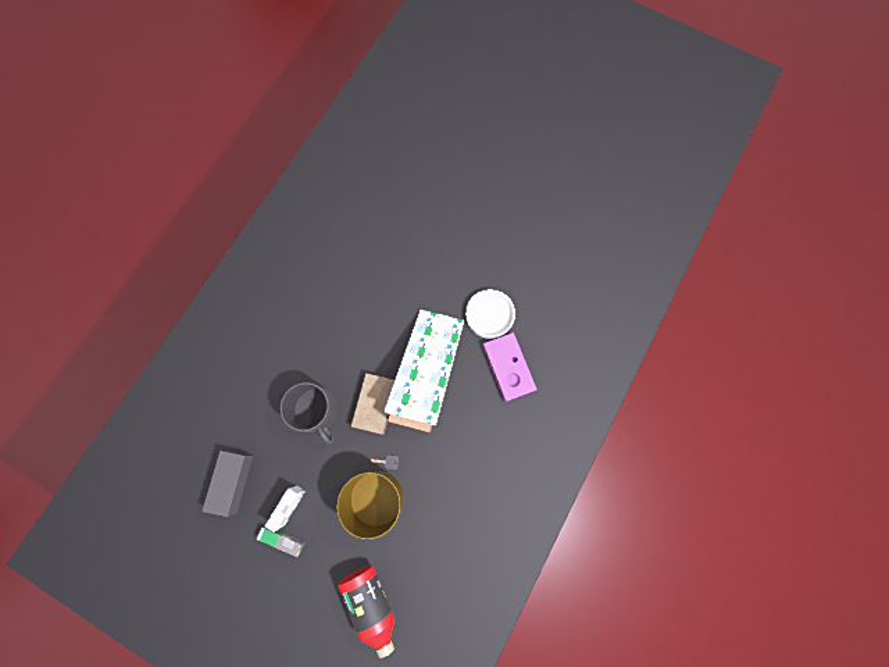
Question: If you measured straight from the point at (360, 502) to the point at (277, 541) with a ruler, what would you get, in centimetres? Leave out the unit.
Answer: 16.5

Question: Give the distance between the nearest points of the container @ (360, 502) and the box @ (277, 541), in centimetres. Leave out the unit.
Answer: 10.4

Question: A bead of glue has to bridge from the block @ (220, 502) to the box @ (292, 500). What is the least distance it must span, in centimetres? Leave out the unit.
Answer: 7.8

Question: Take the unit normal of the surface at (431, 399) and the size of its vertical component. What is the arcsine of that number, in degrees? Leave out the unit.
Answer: 63

